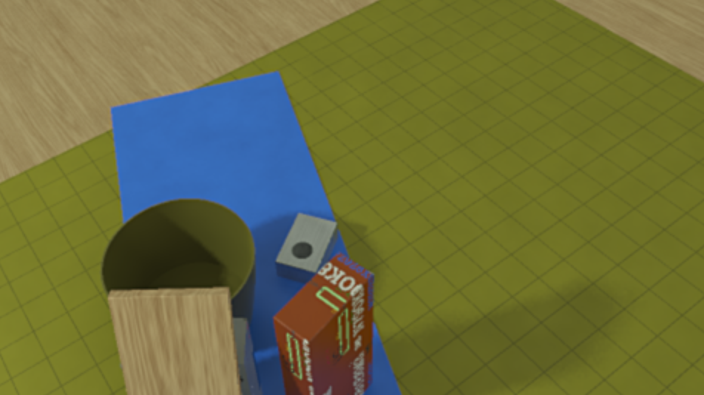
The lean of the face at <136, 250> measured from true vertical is 7°.
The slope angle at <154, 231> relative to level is 84°.
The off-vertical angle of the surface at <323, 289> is 90°.
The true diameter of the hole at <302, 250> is 2.3 cm.
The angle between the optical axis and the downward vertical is 41°.
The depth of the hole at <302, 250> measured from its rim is 2.2 cm.
